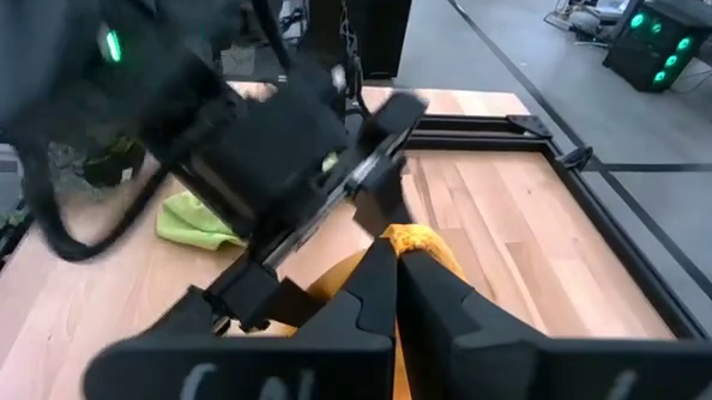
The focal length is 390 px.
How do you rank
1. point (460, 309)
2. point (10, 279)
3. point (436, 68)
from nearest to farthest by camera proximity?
point (460, 309) → point (10, 279) → point (436, 68)

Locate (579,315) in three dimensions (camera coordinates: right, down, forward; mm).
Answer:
(249, 129, 431)

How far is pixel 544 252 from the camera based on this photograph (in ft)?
1.619

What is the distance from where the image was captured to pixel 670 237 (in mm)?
1746

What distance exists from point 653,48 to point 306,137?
3.351 metres

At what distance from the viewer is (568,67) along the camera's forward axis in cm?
289.0

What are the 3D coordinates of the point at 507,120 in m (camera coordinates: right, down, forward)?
(0.262, -0.138, 0.672)

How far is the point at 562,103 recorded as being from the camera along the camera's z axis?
2.483m

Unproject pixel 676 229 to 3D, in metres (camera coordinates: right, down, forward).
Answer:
(1.488, 0.136, 1.787)

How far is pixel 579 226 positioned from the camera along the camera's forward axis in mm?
532

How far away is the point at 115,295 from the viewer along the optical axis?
1.286 ft

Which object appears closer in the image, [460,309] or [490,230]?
[460,309]

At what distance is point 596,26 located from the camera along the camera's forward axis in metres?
3.242

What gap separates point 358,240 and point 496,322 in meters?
0.412

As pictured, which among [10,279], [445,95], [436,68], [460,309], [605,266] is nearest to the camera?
[460,309]

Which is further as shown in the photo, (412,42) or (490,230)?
(412,42)

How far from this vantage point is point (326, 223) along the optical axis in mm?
489

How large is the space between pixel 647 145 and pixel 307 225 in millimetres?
2688

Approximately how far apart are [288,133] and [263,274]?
67 millimetres

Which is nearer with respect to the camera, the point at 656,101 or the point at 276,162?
the point at 276,162

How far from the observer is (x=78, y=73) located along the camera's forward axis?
12.7 centimetres

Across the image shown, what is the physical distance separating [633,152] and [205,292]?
259.0cm

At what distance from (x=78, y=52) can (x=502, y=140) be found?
610 millimetres
